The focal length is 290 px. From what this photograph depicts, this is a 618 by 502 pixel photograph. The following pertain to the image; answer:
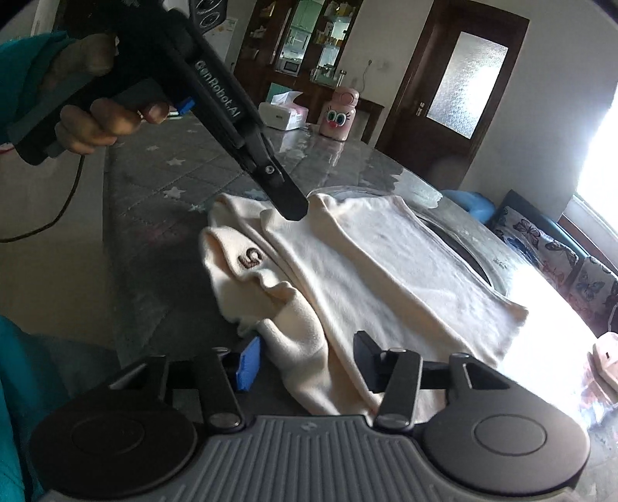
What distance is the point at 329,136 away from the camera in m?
0.70

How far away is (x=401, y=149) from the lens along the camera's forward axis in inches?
91.72

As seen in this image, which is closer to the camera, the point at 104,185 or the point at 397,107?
the point at 104,185

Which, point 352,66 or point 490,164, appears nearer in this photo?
point 490,164

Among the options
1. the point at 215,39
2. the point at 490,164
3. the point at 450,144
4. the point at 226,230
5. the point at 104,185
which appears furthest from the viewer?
the point at 215,39

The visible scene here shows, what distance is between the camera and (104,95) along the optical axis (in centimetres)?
11.1

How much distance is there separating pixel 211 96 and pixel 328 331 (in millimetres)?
148

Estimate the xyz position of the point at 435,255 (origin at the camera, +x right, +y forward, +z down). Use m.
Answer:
(0.166, 0.353, -0.015)

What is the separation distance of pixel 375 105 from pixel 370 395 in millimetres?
2508

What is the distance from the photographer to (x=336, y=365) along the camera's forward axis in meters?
0.16

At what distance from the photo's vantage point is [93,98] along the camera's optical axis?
0.364 ft

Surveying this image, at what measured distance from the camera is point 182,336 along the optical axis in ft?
0.51

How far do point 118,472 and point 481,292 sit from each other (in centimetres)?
38.3

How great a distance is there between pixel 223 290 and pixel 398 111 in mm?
2529

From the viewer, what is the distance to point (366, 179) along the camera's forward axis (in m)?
0.51

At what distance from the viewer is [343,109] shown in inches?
26.08

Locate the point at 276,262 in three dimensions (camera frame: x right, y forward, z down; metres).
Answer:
(-0.025, 0.215, -0.003)
